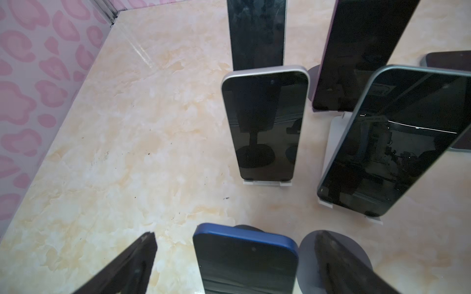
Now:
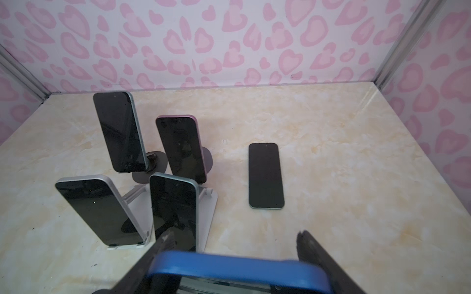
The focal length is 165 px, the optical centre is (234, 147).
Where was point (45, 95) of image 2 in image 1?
[113, 15]
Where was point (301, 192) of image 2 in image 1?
out of view
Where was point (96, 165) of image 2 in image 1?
[195, 89]
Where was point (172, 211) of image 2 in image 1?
[391, 139]
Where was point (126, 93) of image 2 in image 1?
out of view
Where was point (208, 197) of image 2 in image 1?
hidden
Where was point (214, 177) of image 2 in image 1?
hidden
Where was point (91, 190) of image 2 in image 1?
[273, 95]
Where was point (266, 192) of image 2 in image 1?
out of view
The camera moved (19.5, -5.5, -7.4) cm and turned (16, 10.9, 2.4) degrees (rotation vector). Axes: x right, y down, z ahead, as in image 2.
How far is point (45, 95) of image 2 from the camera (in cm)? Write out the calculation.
Match in image 1: (113, 15)
Lens distortion: small, but non-square pixels can throw off triangulation
Estimated depth ≈ 62.5 cm
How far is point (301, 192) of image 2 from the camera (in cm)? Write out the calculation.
Match in image 1: out of view, so can't triangulate
Estimated depth ≈ 33.8 cm
